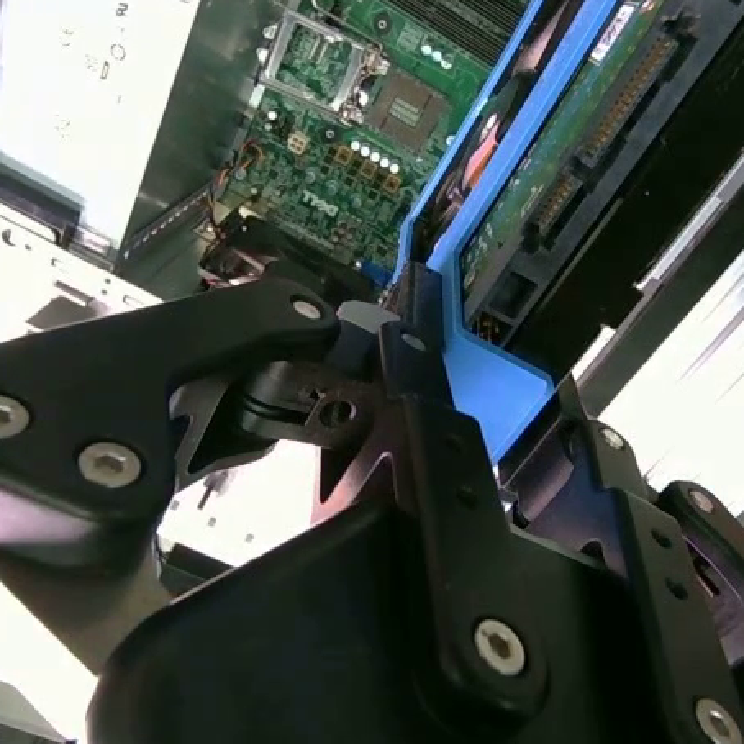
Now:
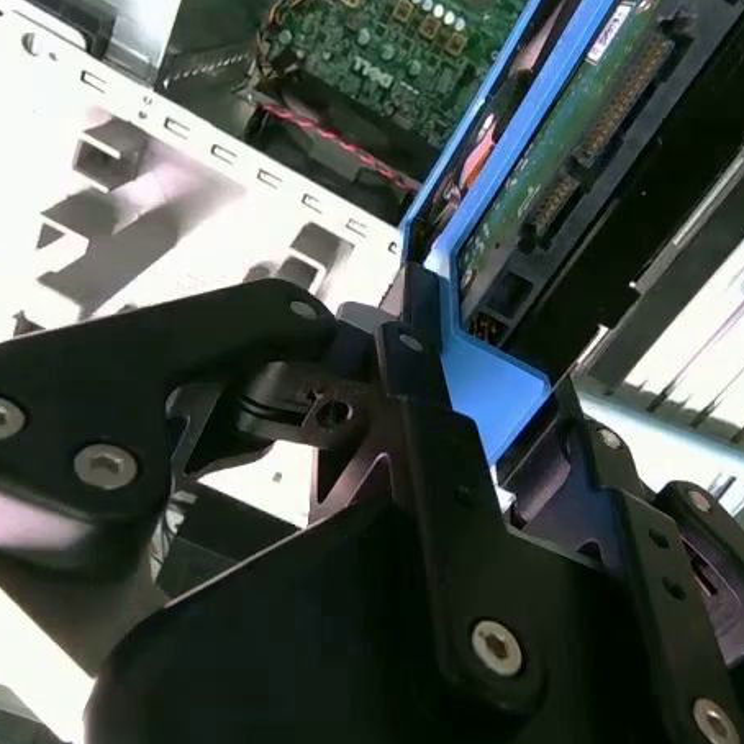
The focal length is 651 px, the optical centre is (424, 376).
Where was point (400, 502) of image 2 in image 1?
on the gripper
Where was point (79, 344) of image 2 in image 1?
on the gripper
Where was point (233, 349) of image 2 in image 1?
on the gripper
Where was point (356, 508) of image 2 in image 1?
on the gripper
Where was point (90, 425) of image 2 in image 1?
on the gripper
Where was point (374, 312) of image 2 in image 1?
on the gripper
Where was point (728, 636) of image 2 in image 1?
on the gripper
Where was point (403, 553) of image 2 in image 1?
on the gripper
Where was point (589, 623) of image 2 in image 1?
on the gripper
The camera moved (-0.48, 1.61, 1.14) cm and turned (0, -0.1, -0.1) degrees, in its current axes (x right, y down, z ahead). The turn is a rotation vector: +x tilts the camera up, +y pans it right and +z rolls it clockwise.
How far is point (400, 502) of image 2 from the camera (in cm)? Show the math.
Same point in image 1: it moves with the camera, so can't triangulate
Depth ≈ 8.1 cm
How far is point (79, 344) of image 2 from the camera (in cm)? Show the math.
Same point in image 1: it moves with the camera, so can't triangulate
Depth ≈ 7.9 cm
